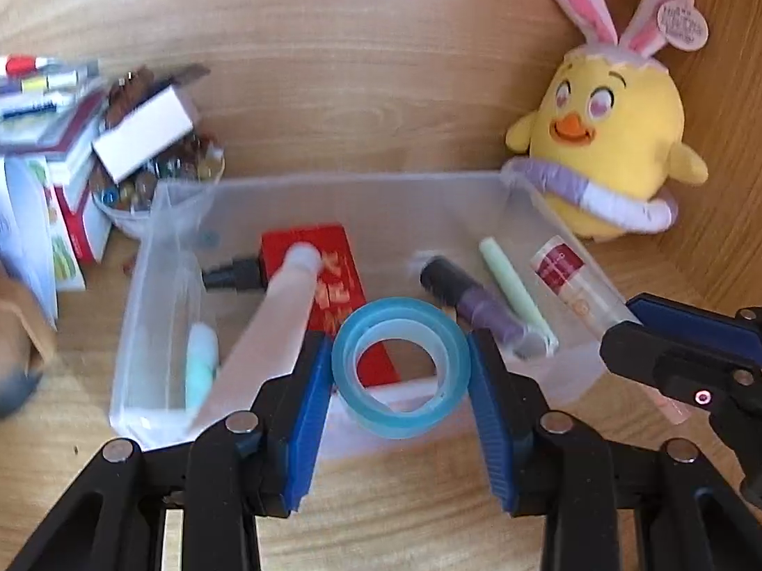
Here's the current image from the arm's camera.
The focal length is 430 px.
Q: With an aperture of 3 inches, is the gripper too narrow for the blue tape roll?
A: nope
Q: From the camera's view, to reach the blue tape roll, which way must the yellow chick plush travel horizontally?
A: left
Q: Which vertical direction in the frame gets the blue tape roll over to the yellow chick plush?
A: up
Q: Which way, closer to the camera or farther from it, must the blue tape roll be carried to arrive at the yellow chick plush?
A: farther
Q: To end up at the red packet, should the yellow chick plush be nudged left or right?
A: left
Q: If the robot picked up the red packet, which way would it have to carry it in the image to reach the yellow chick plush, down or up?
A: up
